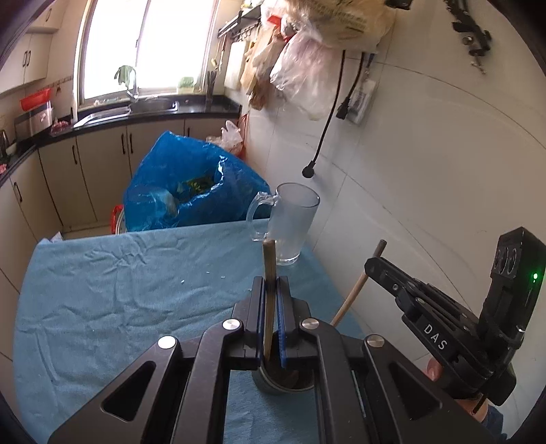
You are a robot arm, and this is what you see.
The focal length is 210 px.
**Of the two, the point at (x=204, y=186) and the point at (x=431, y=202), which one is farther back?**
the point at (x=204, y=186)

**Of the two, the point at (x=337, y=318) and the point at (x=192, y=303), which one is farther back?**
the point at (x=192, y=303)

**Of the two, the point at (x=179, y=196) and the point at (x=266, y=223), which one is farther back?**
the point at (x=179, y=196)

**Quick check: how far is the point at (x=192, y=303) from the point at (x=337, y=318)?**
roughly 233 millimeters

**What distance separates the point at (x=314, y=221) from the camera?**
roughly 638 millimeters

